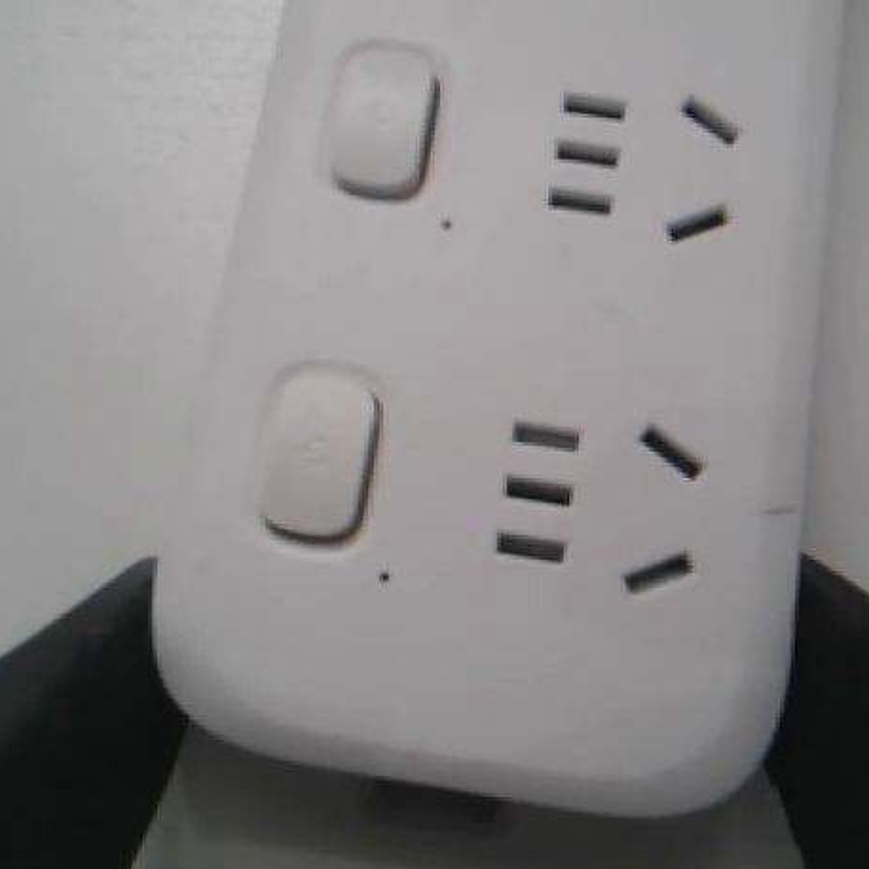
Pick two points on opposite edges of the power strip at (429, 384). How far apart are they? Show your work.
Physical size ≈ 6.5 cm
Edge pixels: (207, 367), (807, 414)
Apparent size = sqrt((807 - 207)^2 + (414 - 367)^2) = 602 px
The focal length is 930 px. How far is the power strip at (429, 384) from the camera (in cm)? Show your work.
Depth = focal length * physical size / apparent size = 930 * 6.5 / 602 = 10.0 cm
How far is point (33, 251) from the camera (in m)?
0.137
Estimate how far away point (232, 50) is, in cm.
14.6
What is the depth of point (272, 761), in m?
0.122
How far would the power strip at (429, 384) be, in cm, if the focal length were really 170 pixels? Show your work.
Depth = focal length * physical size / apparent size = 170 * 6.5 / 602 = 1.8 cm
